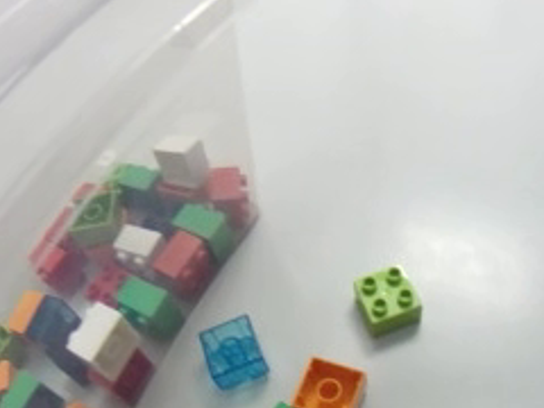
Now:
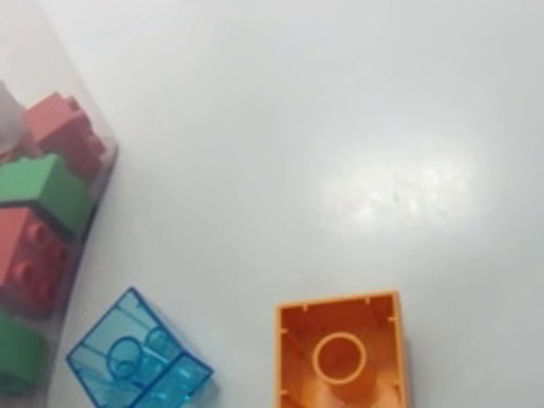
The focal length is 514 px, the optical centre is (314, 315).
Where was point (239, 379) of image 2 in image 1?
[280, 378]
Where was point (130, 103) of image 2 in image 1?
[274, 183]
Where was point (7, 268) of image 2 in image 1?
[180, 270]
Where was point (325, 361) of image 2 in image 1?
[322, 388]
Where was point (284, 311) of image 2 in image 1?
[314, 359]
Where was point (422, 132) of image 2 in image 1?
[426, 290]
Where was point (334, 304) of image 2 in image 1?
[336, 366]
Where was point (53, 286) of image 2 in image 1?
[196, 287]
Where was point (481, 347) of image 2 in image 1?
out of view
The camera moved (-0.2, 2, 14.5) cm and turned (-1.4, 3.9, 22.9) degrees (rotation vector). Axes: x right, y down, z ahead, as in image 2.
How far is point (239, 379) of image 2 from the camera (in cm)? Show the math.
Match in image 1: (280, 378)
Lens distortion: small
With the camera's turn undone = (280, 378) rotated by (1.4, -3.9, -22.9) degrees = (271, 381)
Parallax in x = 271 − 239 = 32 px
Pixels from centre = 271 − 314 = -43 px
Depth = (focal length × move right − pixels from centre × move ahead) / parallax = (514 × (-0.2) − (-43) × 14.5) / 32 = (-102.8 − (-623.5)) / 32 = 520.7 / 32 = 16.3 cm
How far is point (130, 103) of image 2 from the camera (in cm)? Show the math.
Match in image 1: (274, 183)
Lens distortion: too large to triangulate
Depth ≈ 22.4 cm
